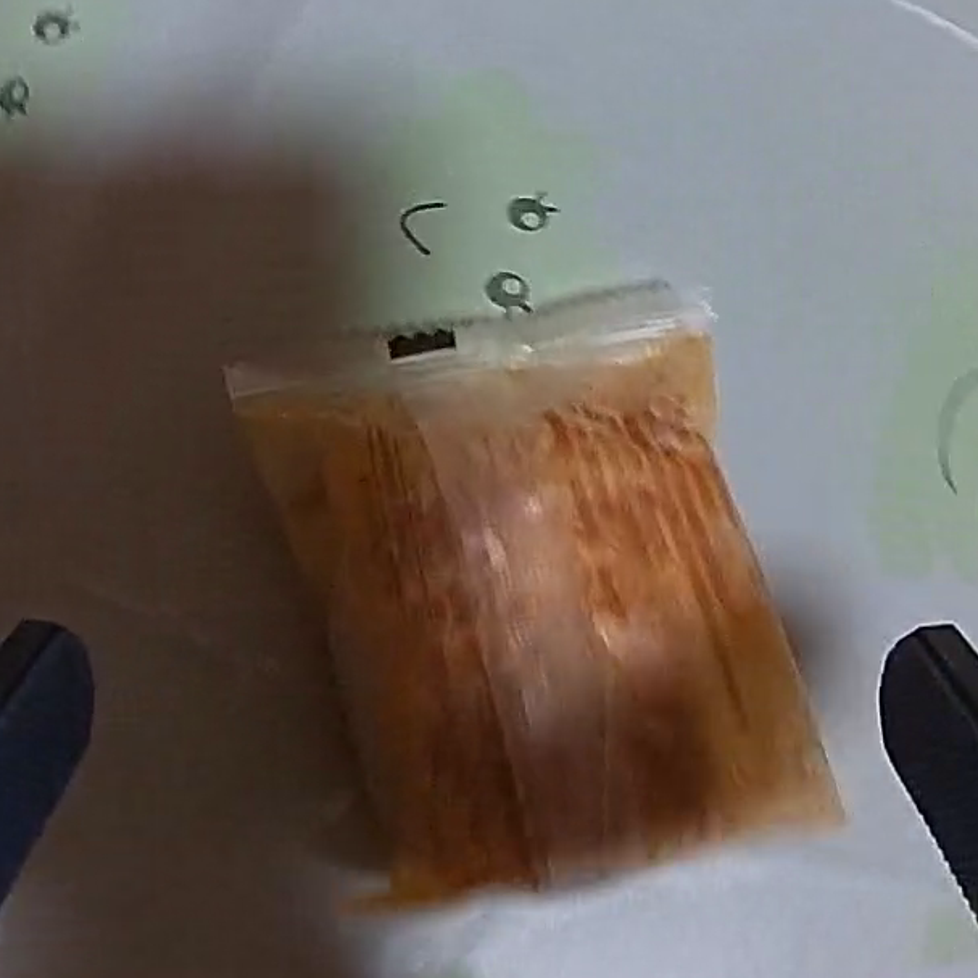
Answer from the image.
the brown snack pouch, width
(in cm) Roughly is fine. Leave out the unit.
6
